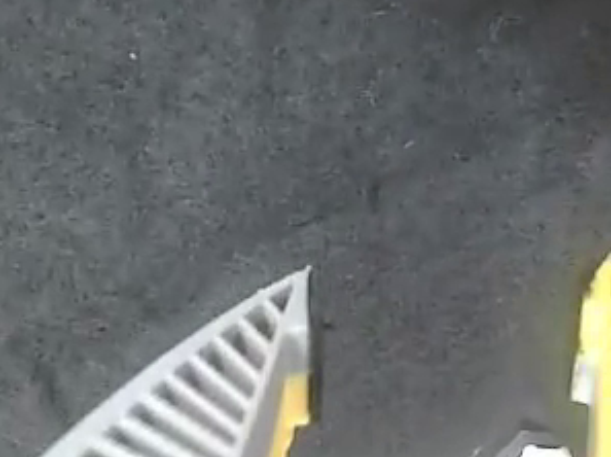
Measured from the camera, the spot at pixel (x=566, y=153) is 17.1 cm away.
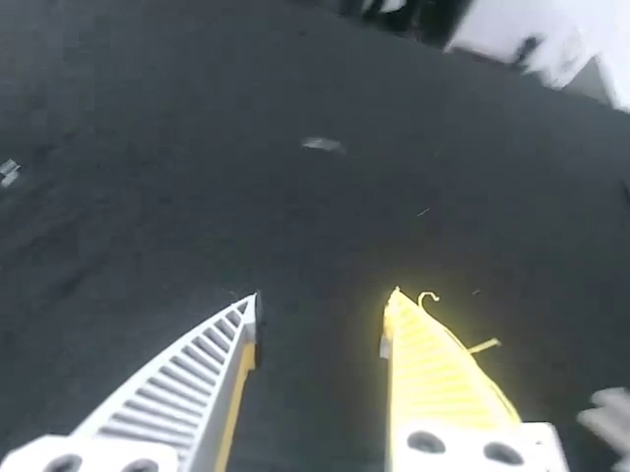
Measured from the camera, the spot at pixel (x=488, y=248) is 28.9 cm away.
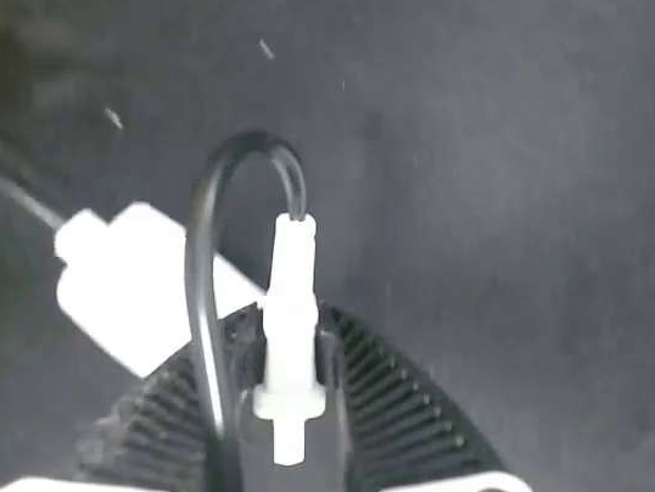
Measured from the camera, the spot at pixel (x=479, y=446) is 8.6 cm away.
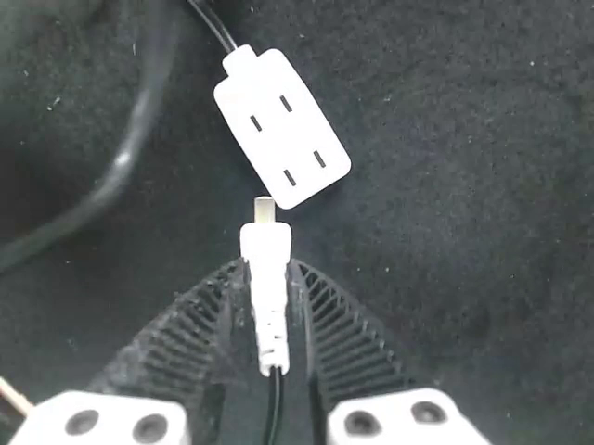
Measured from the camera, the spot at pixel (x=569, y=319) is 17.9 cm away.
